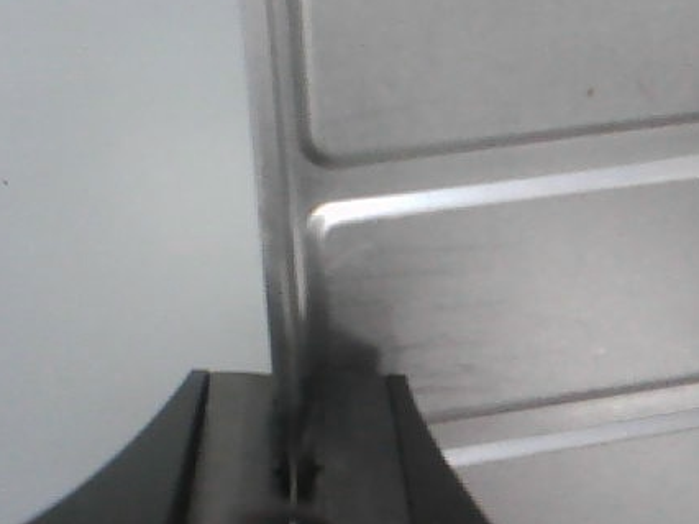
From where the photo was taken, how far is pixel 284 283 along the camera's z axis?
112mm

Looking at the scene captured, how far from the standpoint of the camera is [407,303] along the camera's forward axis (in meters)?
0.12

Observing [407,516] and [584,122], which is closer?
[407,516]

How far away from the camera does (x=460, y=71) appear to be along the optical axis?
113mm

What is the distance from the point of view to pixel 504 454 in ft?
0.46

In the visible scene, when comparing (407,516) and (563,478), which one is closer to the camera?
(407,516)

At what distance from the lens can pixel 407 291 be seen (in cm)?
12.4

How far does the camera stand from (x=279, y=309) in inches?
4.38

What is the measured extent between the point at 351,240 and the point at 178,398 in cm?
3.3

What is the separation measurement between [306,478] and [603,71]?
70mm

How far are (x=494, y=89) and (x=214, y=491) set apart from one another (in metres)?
0.07

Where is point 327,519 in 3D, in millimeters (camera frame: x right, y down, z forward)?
(-2, 26, 82)

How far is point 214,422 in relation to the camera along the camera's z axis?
0.10 metres

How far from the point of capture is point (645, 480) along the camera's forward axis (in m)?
0.15

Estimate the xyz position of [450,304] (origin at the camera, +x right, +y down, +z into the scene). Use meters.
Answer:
(0.016, 0.007, 0.128)

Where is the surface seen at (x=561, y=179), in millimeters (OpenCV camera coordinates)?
(31, -12, 123)

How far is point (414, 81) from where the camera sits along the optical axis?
0.11 meters
